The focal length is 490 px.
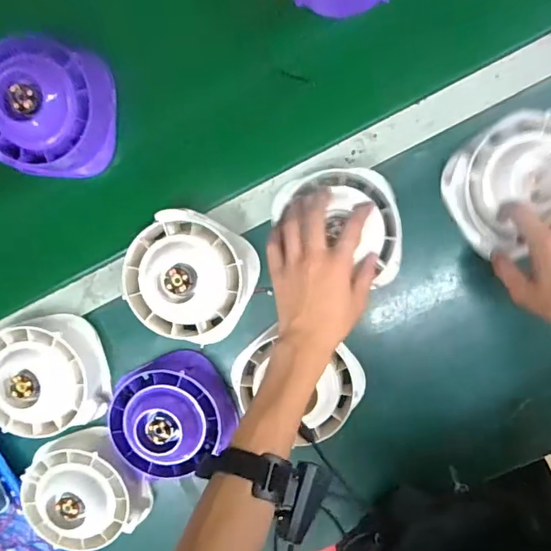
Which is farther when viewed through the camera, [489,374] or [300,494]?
[489,374]

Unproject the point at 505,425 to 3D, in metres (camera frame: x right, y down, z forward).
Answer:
(0.265, 0.174, 0.528)

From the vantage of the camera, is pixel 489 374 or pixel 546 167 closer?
pixel 546 167

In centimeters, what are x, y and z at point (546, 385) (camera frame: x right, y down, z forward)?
(30.5, 12.6, 51.9)

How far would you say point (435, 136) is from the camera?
1.830 feet

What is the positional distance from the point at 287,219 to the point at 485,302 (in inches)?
9.89

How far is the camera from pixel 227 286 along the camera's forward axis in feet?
1.753

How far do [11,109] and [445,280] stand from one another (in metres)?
0.497

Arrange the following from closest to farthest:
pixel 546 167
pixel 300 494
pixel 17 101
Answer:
pixel 300 494 < pixel 546 167 < pixel 17 101

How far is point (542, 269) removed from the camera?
16.96 inches

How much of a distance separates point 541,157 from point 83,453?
0.588 metres

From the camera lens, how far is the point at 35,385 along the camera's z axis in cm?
54.7

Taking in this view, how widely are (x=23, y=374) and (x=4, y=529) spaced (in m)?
0.233

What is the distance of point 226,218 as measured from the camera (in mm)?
571

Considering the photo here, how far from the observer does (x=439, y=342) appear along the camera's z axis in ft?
1.815

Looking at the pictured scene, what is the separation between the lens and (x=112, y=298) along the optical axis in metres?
0.597

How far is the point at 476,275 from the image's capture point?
1.825ft

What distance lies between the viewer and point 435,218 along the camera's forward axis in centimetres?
56.9

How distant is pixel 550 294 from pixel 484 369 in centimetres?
15.2

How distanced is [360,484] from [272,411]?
8.53 inches

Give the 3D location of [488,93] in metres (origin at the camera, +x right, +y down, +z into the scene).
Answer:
(0.233, -0.191, 0.543)

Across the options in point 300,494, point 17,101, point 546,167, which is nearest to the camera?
point 300,494
